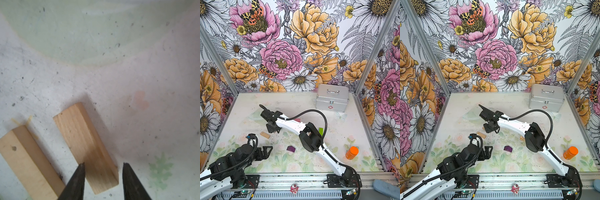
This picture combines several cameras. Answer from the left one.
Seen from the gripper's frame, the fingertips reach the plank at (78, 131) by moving 0.8 in left, 1.0 in up and 0.6 in forward.
